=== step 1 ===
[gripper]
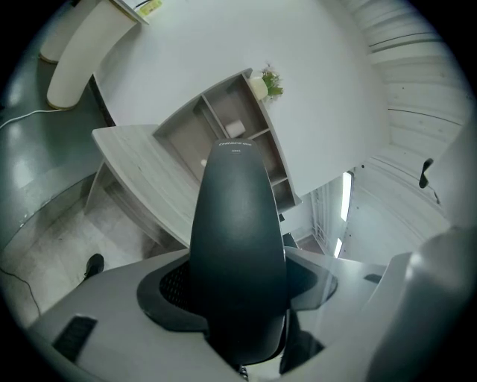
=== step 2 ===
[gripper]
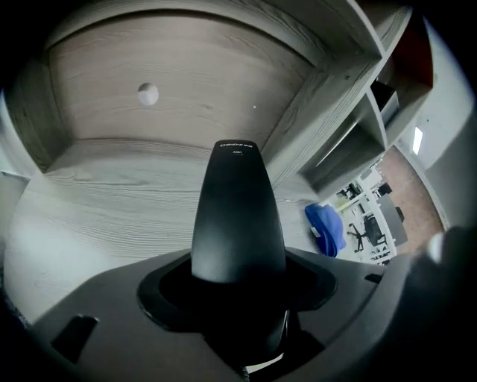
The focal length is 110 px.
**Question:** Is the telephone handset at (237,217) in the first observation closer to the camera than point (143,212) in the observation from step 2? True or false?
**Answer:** true

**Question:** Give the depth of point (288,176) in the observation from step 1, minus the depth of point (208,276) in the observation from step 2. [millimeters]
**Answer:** 601 mm

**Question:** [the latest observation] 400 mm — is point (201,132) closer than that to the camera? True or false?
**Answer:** true

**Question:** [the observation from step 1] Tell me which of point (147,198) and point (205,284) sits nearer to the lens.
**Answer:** point (205,284)

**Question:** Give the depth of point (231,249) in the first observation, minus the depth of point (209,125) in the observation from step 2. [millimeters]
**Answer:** -152 mm

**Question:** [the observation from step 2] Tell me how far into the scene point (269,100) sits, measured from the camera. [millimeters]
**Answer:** 198 mm

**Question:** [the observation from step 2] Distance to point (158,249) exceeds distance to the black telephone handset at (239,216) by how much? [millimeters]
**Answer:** 38 mm

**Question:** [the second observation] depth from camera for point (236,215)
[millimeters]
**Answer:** 82 mm

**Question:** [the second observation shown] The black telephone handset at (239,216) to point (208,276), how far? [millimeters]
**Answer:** 46 mm

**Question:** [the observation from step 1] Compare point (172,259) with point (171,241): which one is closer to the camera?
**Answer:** point (172,259)

